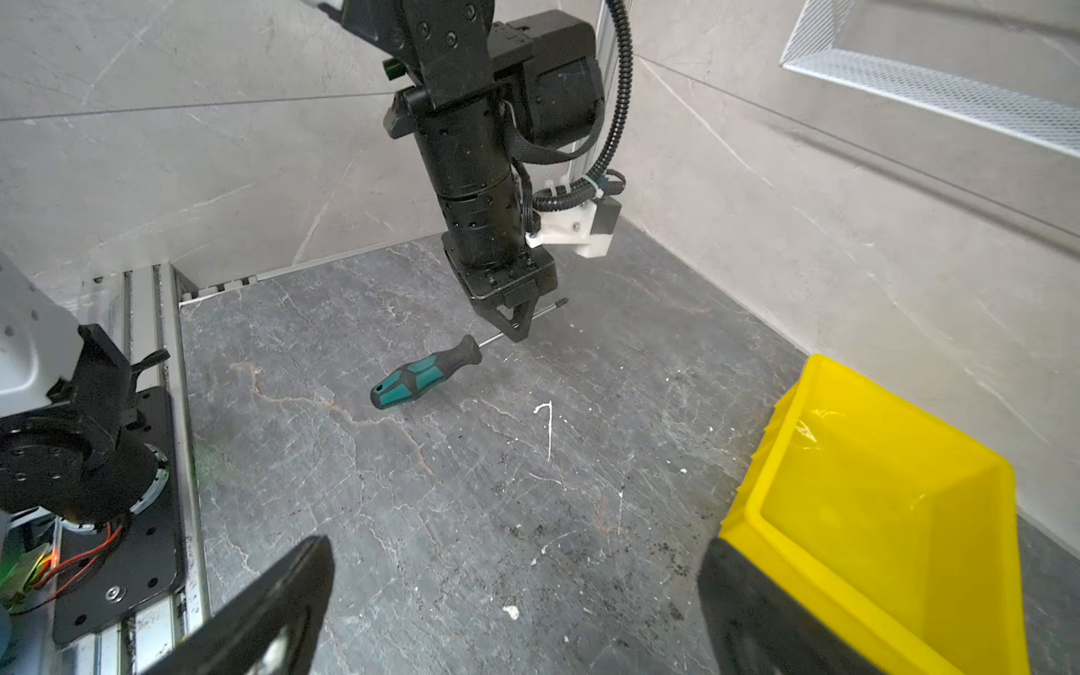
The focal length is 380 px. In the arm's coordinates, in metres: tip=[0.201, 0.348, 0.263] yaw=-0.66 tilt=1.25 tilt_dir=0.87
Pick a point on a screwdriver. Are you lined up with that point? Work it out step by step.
Screwdriver: at (418, 376)
Going straight down, the gripper lands at: (472, 673)
Offset right in the picture ≈ -0.068 m
Offset up in the picture ≈ 0.194 m
Picture right, in the arm's axes = (cos(yaw), sin(yaw)) = (cos(-0.66), sin(-0.66)) = (0.790, -0.613)
Picture up, in the arm's axes = (-sin(yaw), cos(yaw)) = (0.613, 0.790)
Move = offset right × picture right + offset up × picture up = -0.068 × (0.790, -0.613) + 0.194 × (0.613, 0.790) = (0.065, 0.195) m
Goal = tip + move = (0.201, 0.348) + (0.065, 0.195) = (0.266, 0.543) m
Distance to move = √(0.065² + 0.195²) = 0.206 m
Lined up (within 0.02 m)? 0.206 ≥ 0.02, so no
